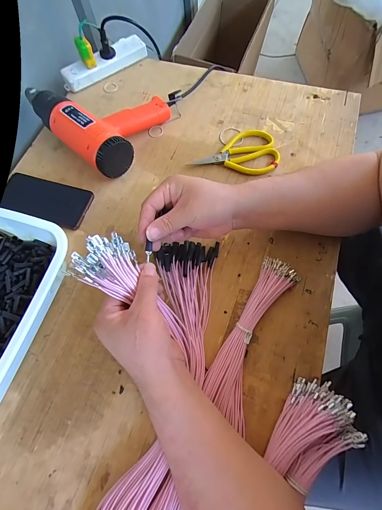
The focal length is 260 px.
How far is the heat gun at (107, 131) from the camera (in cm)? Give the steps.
Opposite edges: (34, 111), (171, 111)
Real size ≈ 25.9 cm
Apparent size = 171 − 34 = 137 px
Depth = focal length × real size ÷ apparent size = 260 × 25.9 ÷ 137 = 49.2 cm
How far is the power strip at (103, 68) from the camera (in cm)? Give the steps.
Opposite edges: (64, 84), (145, 43)
Real size ≈ 20.1 cm
Apparent size = √((145 − 64)² + (84 − 43)²) = 91 px
Depth = focal length × real size ÷ apparent size = 260 × 20.1 ÷ 91 = 57.4 cm
